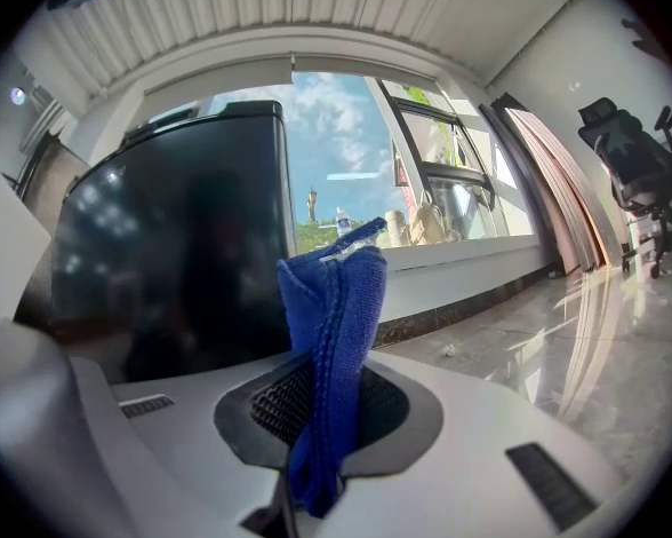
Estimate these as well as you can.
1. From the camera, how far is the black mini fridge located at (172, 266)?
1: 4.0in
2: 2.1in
1: 4.0in
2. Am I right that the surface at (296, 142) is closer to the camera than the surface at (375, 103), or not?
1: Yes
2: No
1: Yes
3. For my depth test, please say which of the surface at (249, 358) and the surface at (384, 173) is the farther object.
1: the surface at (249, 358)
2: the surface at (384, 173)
2: the surface at (384, 173)
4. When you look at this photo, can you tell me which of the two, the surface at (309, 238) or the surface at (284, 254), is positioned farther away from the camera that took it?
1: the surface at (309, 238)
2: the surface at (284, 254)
1: the surface at (309, 238)
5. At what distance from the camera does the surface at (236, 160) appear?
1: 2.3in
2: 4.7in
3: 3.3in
2: 4.7in
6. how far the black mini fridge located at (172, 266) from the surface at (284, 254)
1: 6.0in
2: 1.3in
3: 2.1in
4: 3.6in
4: 3.6in
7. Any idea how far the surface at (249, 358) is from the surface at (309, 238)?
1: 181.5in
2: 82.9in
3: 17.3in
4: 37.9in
4: 37.9in
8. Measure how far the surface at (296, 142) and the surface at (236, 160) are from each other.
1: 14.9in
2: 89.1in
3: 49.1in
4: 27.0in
3: 49.1in
